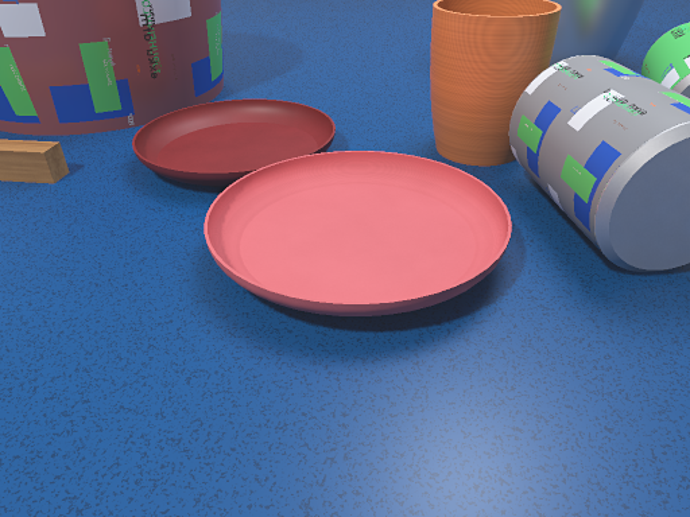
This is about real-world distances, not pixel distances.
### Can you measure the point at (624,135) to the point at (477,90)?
11.3 cm

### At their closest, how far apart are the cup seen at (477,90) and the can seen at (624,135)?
1.2 cm

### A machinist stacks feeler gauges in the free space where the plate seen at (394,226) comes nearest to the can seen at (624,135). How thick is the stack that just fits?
2.6 cm

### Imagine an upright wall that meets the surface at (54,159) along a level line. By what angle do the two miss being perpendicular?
90°

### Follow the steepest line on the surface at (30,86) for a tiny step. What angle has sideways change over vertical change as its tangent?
6°

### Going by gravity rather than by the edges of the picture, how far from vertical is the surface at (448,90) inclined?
5°

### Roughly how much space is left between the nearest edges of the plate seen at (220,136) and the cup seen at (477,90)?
6.6 cm

